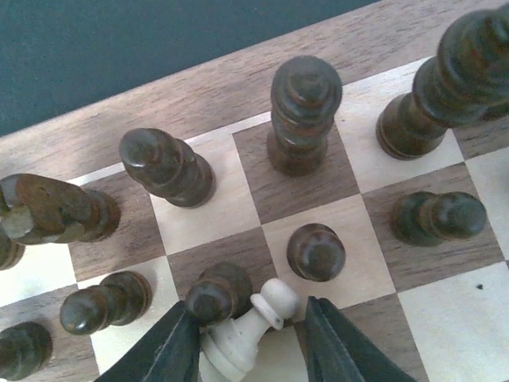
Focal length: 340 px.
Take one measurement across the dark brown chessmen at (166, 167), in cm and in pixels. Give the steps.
Physical size ≈ 1.4 cm
Edges: (153, 194), (180, 140)
Apparent size = √((180 - 153)² + (194 - 140)²) = 60 px
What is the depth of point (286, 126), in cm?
6.6
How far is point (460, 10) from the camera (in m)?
0.10
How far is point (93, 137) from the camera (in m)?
0.11
